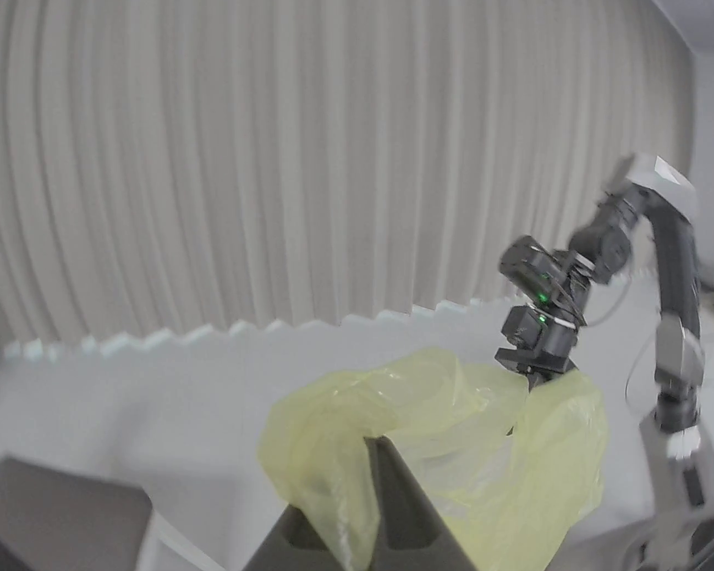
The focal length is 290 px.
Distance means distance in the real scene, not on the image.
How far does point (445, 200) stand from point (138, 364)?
1687 mm

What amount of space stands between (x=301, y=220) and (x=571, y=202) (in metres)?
1.66

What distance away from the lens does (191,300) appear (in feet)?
4.13

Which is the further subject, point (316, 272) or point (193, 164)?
point (316, 272)

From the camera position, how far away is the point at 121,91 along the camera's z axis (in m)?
0.79

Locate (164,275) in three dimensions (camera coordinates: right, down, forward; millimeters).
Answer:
(-867, -48, 1129)

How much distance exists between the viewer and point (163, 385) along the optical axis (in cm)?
100.4

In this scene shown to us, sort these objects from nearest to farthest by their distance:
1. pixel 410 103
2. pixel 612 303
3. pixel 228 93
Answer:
pixel 228 93 < pixel 410 103 < pixel 612 303

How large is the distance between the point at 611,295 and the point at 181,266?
2.92 metres

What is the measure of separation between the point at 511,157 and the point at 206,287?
5.522ft

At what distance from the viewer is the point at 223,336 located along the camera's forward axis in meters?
1.34

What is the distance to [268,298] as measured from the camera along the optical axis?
1355 mm

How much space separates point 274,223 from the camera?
3.973ft

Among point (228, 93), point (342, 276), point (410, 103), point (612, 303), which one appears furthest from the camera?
point (612, 303)

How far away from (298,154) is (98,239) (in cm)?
98.7

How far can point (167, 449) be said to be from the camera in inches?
29.35

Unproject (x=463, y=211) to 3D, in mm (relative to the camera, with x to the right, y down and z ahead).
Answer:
(559, -388, 1419)

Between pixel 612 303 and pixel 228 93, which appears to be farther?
pixel 612 303

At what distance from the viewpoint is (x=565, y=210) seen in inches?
60.60

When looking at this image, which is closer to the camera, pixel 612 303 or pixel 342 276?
pixel 342 276

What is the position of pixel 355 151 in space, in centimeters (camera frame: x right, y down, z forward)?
(-0.4, -58.7, 117.8)

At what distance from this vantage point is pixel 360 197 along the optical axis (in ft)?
4.15

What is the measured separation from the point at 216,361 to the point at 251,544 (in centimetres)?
81.0
